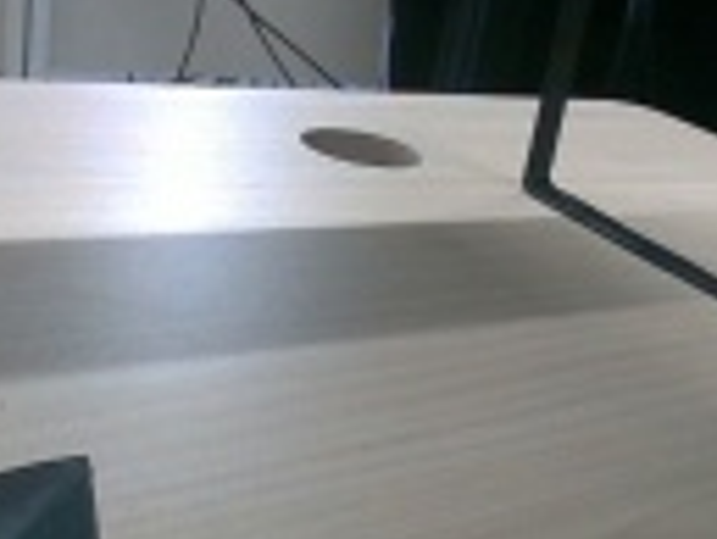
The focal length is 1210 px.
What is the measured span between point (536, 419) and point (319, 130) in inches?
11.35

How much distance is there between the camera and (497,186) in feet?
1.805

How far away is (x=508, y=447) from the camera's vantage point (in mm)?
315

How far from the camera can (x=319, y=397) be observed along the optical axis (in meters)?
0.327

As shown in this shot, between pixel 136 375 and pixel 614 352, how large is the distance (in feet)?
0.509

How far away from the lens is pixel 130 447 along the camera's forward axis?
28.7cm

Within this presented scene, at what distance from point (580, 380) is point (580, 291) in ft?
0.275

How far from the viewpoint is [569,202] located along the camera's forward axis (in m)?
0.532

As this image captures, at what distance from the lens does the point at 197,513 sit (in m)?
0.263

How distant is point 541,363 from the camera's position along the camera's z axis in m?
0.372

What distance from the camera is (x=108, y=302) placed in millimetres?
363

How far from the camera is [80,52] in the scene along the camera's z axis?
181.1cm

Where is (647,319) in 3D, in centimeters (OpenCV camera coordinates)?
(10.4, 1.8, 42.4)

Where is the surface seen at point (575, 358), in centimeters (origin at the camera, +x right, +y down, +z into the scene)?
(7.0, 2.8, 38.0)

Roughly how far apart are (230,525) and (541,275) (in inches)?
8.51

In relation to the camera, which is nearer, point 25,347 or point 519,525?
point 519,525

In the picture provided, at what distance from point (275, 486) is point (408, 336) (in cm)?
10.6

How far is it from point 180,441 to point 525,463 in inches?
3.40

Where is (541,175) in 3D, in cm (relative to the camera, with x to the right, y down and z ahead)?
(8.2, -4.1, 53.7)
